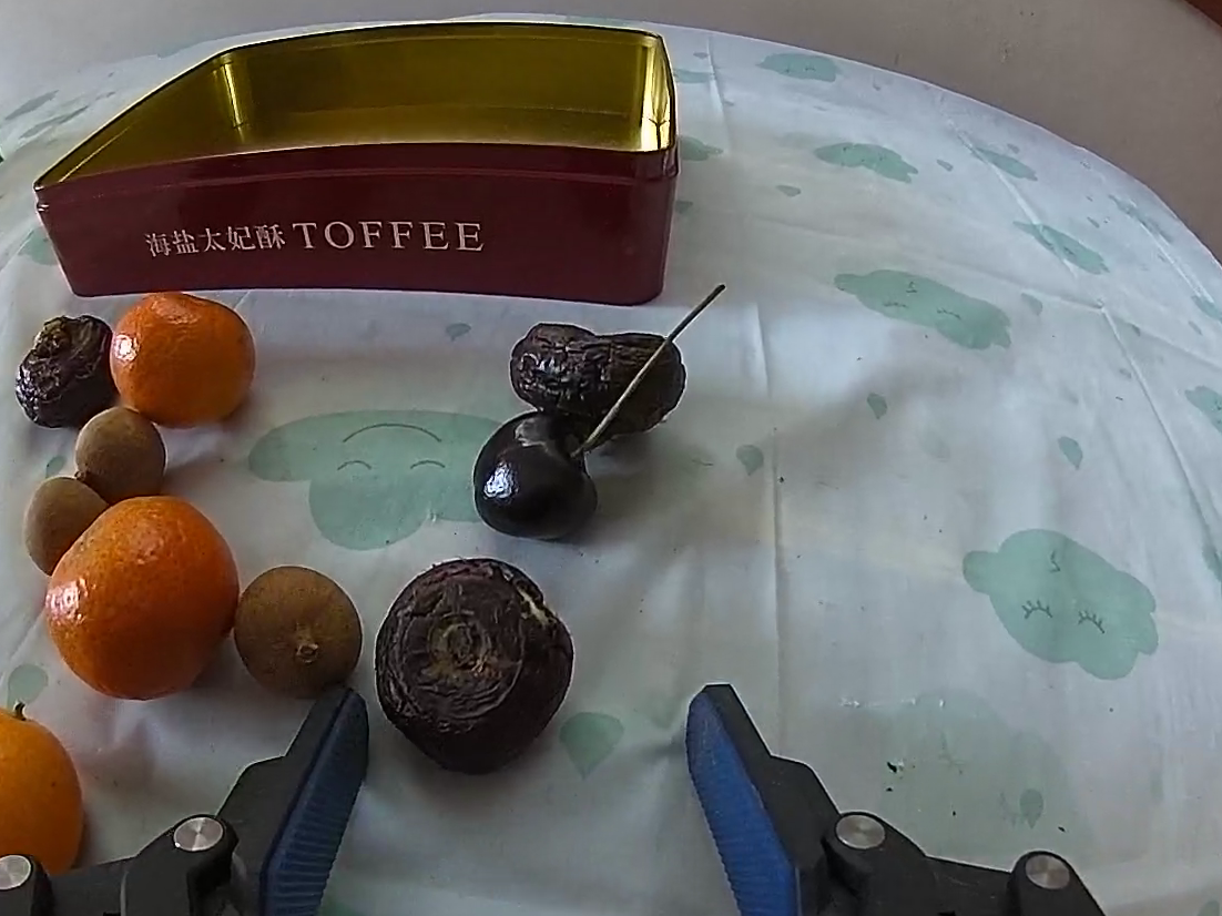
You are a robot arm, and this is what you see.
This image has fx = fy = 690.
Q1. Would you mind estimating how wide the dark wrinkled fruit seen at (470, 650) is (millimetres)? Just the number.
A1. 34

